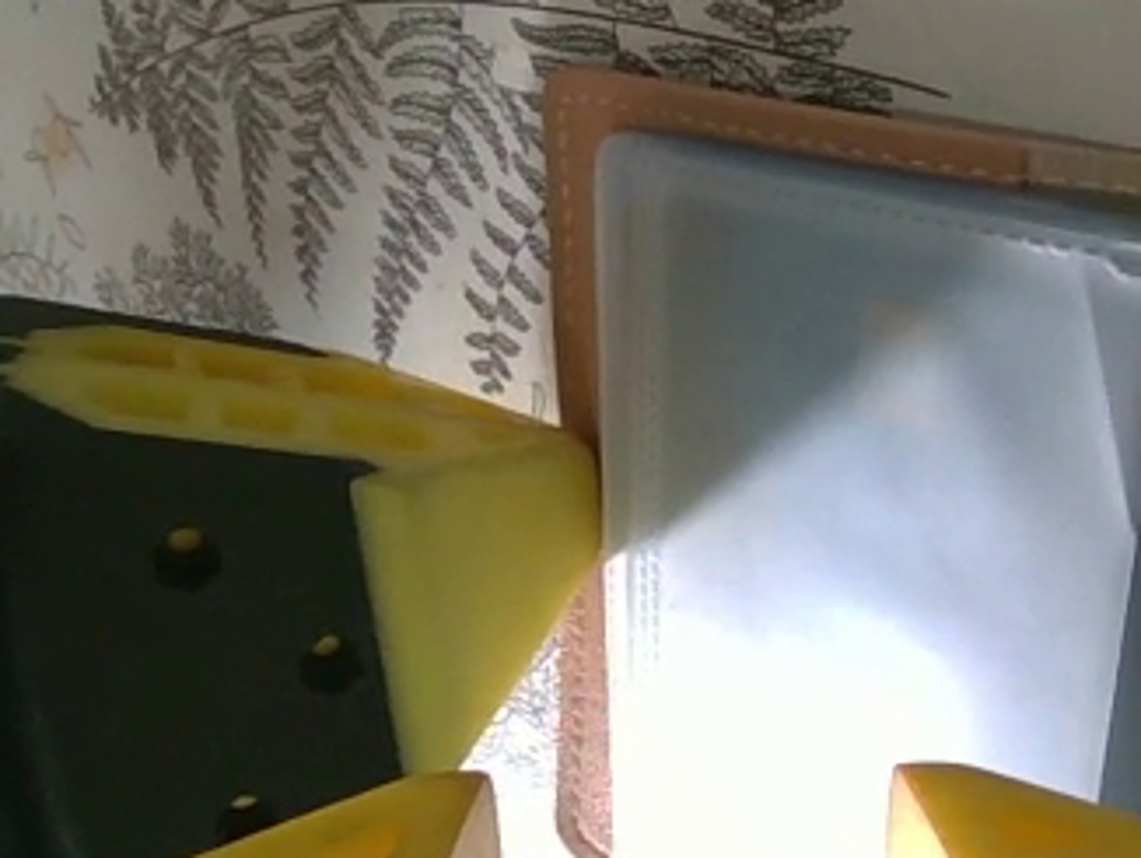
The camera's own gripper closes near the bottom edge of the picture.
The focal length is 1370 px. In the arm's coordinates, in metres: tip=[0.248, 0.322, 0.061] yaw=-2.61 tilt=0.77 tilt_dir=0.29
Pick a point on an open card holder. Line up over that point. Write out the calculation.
Open card holder: pixel (880, 495)
Spot straight below the gripper: (993, 627)
Gap right in the picture ≈ -0.012 m
Gap up in the picture ≈ 0.009 m
Picture right, in the arm's axes = (cos(yaw), sin(yaw)) = (cos(-2.61), sin(-2.61)) = (-0.862, -0.507)
Picture up, in the arm's axes = (-sin(yaw), cos(yaw)) = (0.507, -0.862)
Move = gap right × picture right + gap up × picture up = -0.012 × (-0.862, -0.507) + 0.009 × (0.507, -0.862) = (0.015, -0.002) m
New position = tip + move = (0.248, 0.322) + (0.015, -0.002) = (0.263, 0.320) m
Distance to move = √(0.015² + (-0.002)²) = 0.015 m
Lined up already (within 0.02 m)? 0.015 < 0.02, so yes
